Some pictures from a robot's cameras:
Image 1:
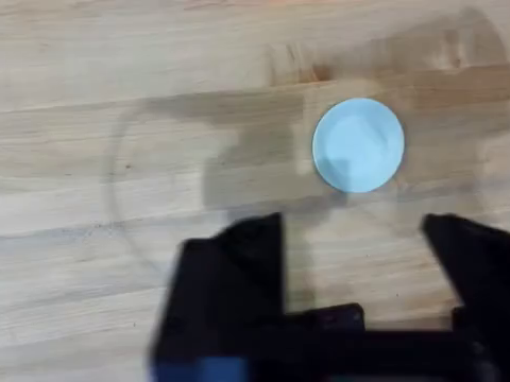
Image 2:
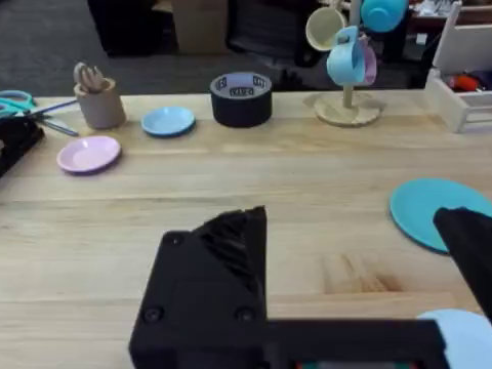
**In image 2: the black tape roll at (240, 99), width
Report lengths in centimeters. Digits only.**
9.0

